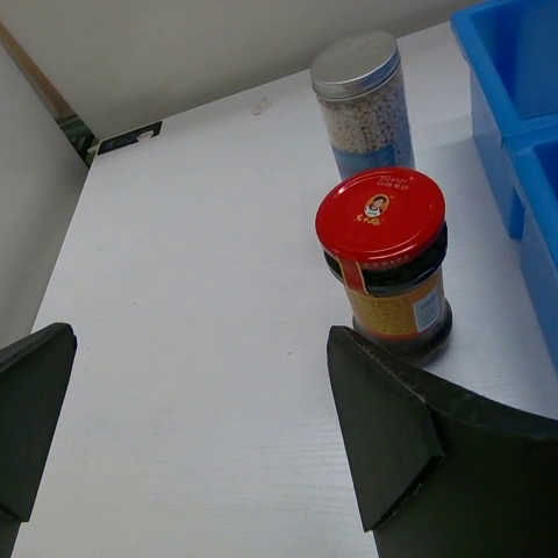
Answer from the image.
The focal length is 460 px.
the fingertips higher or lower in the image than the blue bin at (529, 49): lower
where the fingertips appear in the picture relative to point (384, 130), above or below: below
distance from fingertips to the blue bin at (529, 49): 37.7 centimeters
